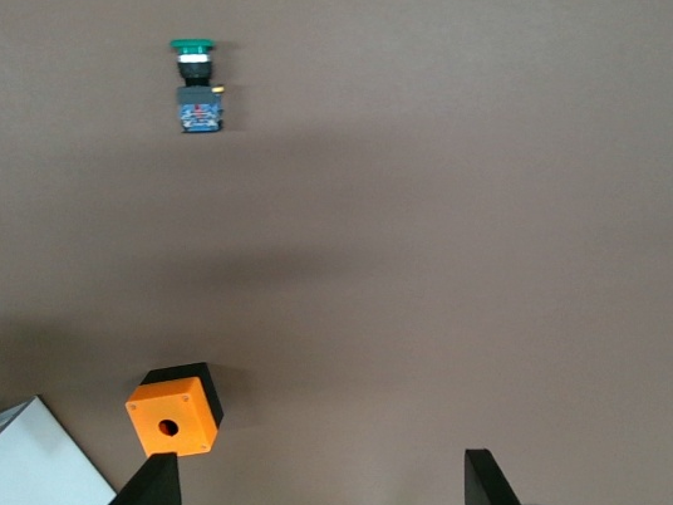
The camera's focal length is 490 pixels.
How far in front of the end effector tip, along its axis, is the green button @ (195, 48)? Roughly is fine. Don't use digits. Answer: Two hundred eighty-eight millimetres
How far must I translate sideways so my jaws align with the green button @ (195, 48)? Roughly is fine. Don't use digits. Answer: Left by one hundred twenty-six millimetres
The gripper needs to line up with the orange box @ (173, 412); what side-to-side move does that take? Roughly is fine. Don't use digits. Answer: Left by one hundred seventy-nine millimetres
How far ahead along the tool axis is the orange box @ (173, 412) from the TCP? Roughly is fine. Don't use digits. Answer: Three hundred forty-four millimetres
